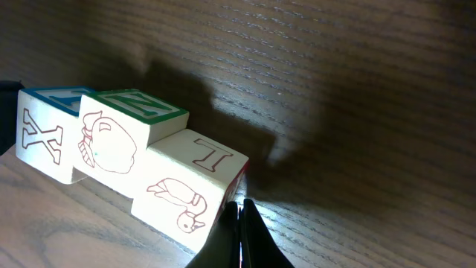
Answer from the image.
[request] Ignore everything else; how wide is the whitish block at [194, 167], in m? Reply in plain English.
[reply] To fit around the whitish block at [194, 167], the fingers should spread 0.030 metres.
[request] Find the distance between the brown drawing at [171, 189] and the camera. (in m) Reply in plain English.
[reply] The brown drawing at [171, 189] is at a depth of 0.079 metres.
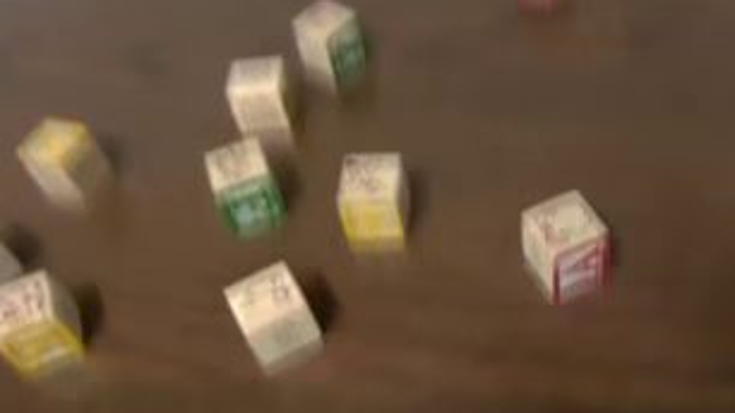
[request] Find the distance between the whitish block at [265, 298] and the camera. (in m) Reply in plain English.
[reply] The whitish block at [265, 298] is at a depth of 0.346 metres.
